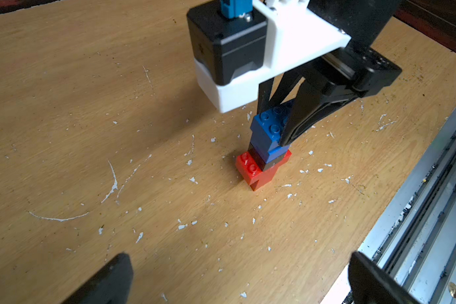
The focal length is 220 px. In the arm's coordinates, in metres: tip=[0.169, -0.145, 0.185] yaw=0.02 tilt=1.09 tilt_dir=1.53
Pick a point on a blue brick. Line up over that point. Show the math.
Blue brick: pixel (269, 128)
Going straight down, the gripper lands at: (213, 287)
Offset right in the image ~ 0.041 m
Offset up in the image ~ 0.113 m
Image right, in the arm's axes = (cos(yaw), sin(yaw)) = (cos(0.02), sin(0.02)) = (1.000, 0.020)
Image up, in the arm's axes = (-sin(yaw), cos(yaw)) = (-0.020, 1.000)
Move = offset right * image right + offset up * image up = 0.041 * (1.000, 0.020) + 0.113 * (-0.020, 1.000) = (0.039, 0.114) m
Target = tip + move = (0.169, -0.145) + (0.039, 0.114) = (0.208, -0.031) m
Length of the move = sqrt(0.039**2 + 0.114**2) = 0.120 m
Lined up already (within 0.02 m)? 0.120 >= 0.02, so no
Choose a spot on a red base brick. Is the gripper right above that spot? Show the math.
Red base brick: pixel (248, 165)
Going straight down, the gripper lands at: (213, 287)
Offset right in the image ~ 0.032 m
Offset up in the image ~ 0.110 m
Image right, in the arm's axes = (cos(yaw), sin(yaw)) = (cos(0.02), sin(0.02)) = (1.000, 0.020)
Image up, in the arm's axes = (-sin(yaw), cos(yaw)) = (-0.020, 1.000)
Move = offset right * image right + offset up * image up = 0.032 * (1.000, 0.020) + 0.110 * (-0.020, 1.000) = (0.030, 0.111) m
Target = tip + move = (0.169, -0.145) + (0.030, 0.111) = (0.199, -0.034) m
Length of the move = sqrt(0.030**2 + 0.111**2) = 0.115 m
Lined up (within 0.02 m)? 0.115 >= 0.02, so no
